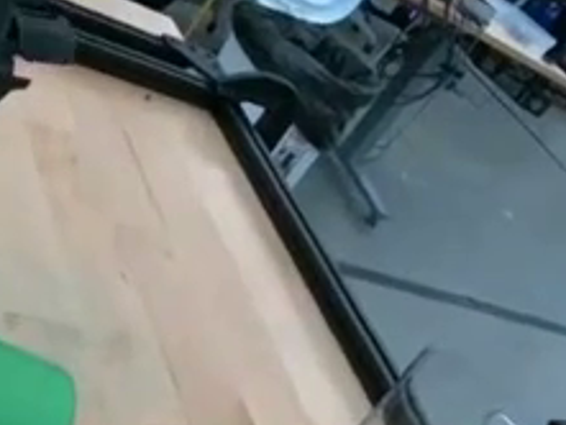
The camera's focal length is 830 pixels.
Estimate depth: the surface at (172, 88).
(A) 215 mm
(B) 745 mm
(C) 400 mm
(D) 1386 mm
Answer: B
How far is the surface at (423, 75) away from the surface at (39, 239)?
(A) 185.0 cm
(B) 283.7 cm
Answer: B
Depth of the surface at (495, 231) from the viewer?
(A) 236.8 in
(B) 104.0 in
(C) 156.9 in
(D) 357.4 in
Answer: C
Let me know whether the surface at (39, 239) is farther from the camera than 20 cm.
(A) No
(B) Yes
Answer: B
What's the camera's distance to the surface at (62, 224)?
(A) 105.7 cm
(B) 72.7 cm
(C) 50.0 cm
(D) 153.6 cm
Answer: C
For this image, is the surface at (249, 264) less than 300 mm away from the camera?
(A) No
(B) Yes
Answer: A
